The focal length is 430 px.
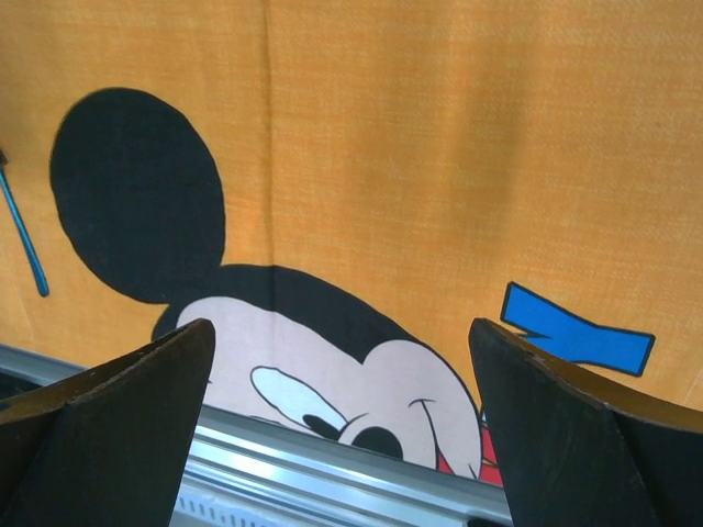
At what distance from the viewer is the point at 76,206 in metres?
0.292

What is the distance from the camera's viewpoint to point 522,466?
10.6 centimetres

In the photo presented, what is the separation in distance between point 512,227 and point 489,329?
96mm

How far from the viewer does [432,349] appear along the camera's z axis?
256 millimetres

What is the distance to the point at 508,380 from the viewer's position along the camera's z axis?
115mm

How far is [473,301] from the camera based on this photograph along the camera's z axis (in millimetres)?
235

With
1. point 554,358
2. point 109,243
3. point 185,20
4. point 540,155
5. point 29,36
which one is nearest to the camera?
point 554,358

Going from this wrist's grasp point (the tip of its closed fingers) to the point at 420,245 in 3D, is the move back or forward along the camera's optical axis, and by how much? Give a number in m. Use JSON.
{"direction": "forward", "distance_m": 0.081}

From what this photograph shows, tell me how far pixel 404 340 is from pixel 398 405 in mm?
53

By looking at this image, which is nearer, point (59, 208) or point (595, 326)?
point (595, 326)

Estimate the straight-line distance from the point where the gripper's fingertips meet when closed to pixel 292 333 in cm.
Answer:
14.0

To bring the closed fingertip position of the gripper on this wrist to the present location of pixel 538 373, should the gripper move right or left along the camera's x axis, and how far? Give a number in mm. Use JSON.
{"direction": "right", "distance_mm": 46}

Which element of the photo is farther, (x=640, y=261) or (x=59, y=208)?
(x=59, y=208)

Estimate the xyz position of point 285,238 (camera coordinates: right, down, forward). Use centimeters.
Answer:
(-3.9, -1.7, 25.3)

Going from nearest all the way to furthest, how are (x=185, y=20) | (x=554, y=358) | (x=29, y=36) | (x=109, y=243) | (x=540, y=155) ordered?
(x=554, y=358)
(x=540, y=155)
(x=185, y=20)
(x=29, y=36)
(x=109, y=243)

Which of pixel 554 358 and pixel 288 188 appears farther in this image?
pixel 288 188

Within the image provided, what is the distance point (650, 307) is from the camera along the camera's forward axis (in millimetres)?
208

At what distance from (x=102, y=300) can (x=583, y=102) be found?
33.6 cm

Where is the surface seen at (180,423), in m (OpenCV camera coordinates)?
(-0.048, 0.043, 0.119)

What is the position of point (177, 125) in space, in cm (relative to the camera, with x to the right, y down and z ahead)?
(-9.8, -8.0, 24.2)

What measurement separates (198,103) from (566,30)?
0.181 meters

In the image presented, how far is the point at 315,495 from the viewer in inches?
13.92

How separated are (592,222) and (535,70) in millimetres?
74

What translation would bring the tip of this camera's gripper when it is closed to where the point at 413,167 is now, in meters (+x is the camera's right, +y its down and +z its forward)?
(0.035, -0.070, 0.064)

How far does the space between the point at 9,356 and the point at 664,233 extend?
20.49 inches

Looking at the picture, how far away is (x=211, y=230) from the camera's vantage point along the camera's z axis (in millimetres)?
266

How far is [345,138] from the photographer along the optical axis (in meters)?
0.217
